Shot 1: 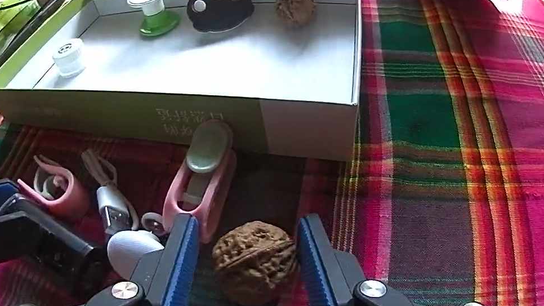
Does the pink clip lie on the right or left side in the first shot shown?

left

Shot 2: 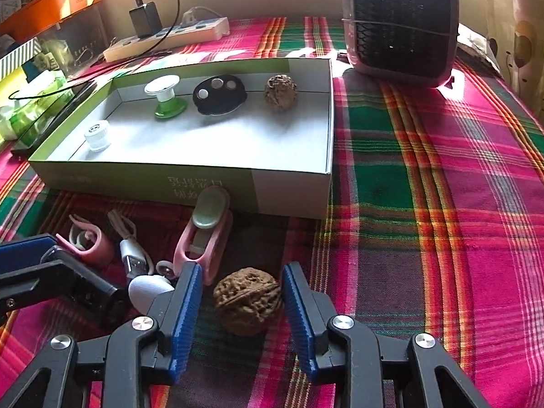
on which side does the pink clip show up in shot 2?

left

